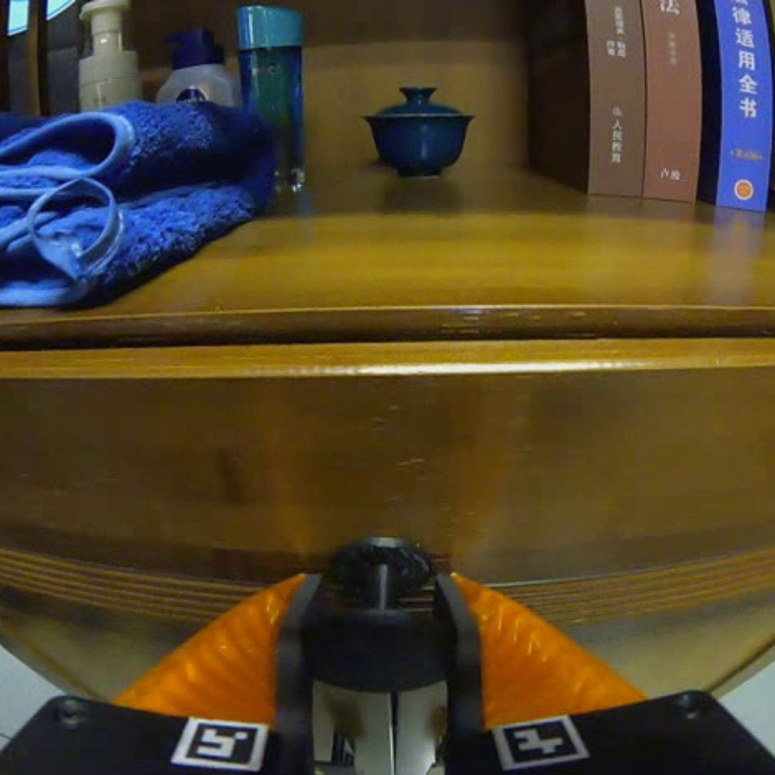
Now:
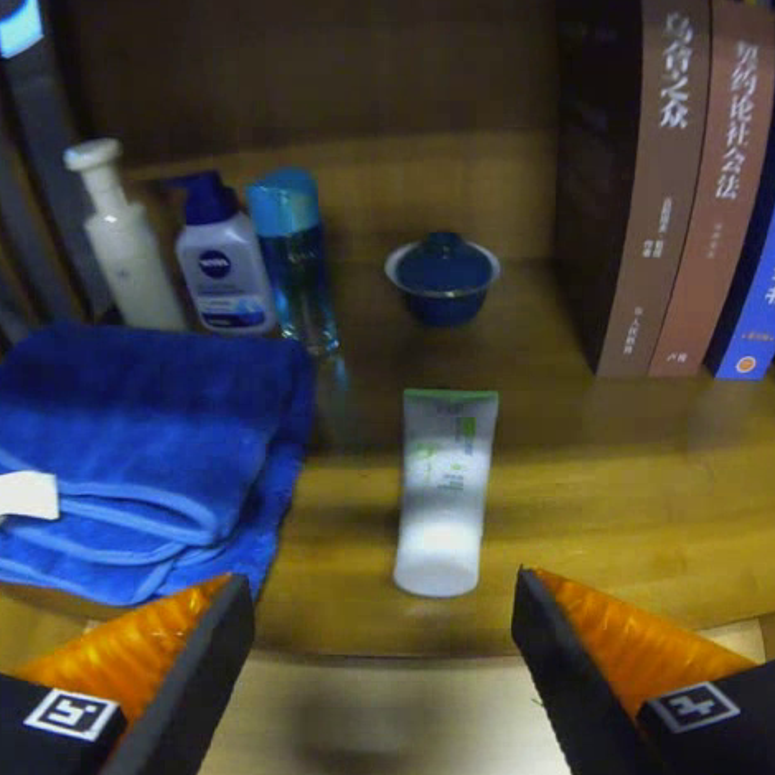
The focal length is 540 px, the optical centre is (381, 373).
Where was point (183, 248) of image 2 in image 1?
[165, 89]
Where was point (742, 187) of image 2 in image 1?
[682, 6]
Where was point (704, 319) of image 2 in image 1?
[687, 142]
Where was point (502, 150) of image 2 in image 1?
[473, 56]
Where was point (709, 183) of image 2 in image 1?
[652, 1]
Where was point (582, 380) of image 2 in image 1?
[574, 198]
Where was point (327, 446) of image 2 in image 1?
[280, 212]
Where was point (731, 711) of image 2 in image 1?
on the gripper
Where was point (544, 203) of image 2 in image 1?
[514, 108]
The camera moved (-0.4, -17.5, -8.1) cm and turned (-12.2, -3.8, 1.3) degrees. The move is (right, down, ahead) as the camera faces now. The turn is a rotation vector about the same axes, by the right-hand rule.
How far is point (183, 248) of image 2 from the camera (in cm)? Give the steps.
Match in image 1: (165, 89)
Lens distortion: too large to triangulate
Depth ≈ 33.4 cm
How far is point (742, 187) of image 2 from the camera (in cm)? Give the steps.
Match in image 1: (682, 6)
Lens distortion: too large to triangulate
Depth ≈ 21.3 cm
